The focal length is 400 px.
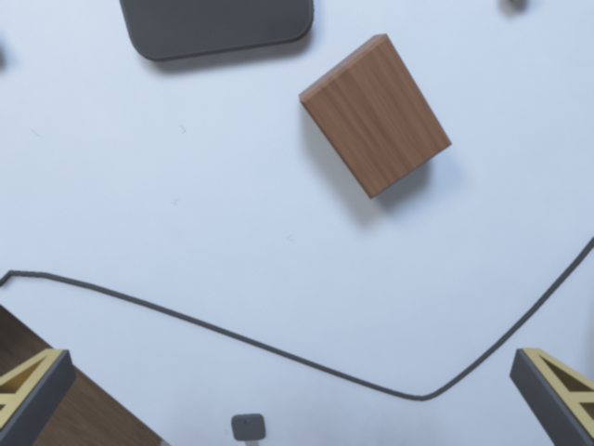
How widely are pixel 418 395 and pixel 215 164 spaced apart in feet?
0.62

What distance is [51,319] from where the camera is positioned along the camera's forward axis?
0.23 meters

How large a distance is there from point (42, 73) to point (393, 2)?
154mm

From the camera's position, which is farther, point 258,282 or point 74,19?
point 258,282

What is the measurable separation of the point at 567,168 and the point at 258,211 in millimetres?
153

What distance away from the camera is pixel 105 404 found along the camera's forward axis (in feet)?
2.13

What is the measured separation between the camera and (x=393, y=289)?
0.22 m

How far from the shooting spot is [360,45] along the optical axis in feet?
0.57

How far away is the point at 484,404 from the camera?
0.26m

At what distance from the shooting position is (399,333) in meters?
0.23

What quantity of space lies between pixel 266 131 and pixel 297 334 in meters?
0.12

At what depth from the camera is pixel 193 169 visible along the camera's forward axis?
0.19 metres

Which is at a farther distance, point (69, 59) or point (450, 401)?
point (450, 401)

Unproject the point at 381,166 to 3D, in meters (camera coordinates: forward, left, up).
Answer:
(0.168, -0.035, 0.023)

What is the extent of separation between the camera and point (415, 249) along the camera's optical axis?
0.21 metres

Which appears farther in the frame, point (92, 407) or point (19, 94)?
point (92, 407)

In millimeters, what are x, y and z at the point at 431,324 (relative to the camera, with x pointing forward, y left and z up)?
(233, -78, -59)
